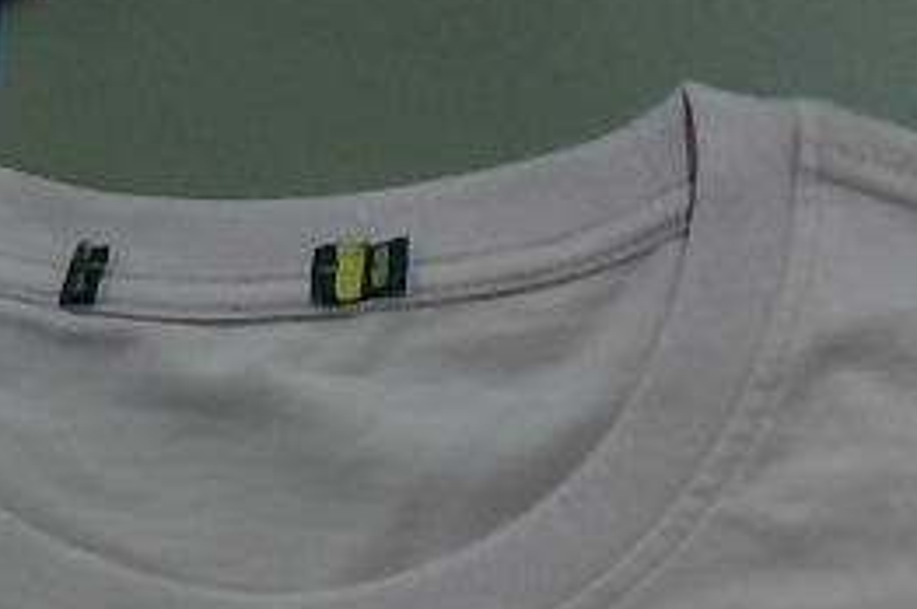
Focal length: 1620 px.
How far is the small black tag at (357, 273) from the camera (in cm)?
29.0
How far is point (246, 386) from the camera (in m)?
0.276
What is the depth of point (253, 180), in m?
0.290
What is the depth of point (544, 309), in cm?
27.2
